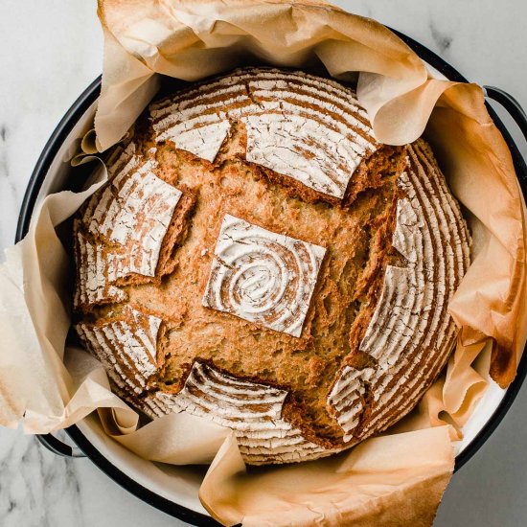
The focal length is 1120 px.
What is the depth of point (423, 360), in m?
0.66
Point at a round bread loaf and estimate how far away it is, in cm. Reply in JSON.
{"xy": [269, 266], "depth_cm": 62.0}
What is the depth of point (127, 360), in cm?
65.1
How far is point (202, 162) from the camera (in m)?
0.63
